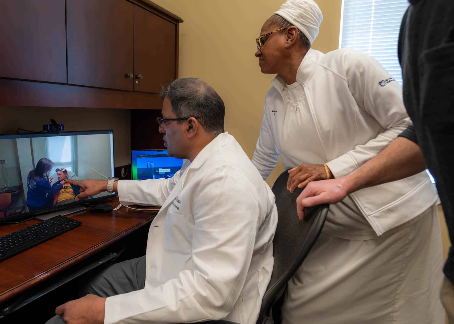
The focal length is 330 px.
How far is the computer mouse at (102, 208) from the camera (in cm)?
171.5
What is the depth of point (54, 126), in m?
1.648
